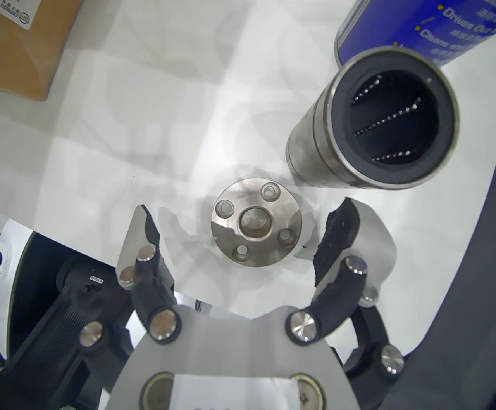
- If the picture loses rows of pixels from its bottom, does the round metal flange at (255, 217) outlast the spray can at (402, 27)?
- no
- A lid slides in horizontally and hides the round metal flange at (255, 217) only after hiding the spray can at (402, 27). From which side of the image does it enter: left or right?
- right
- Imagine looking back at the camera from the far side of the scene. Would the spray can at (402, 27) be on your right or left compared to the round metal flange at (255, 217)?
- left
